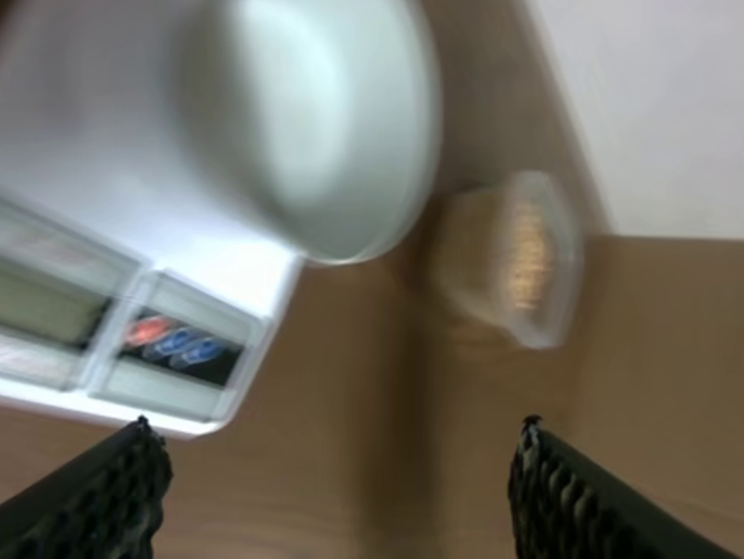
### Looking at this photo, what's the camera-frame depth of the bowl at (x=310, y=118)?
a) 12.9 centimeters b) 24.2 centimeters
b

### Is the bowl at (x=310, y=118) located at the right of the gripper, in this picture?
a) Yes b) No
b

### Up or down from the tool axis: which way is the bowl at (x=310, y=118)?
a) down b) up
b

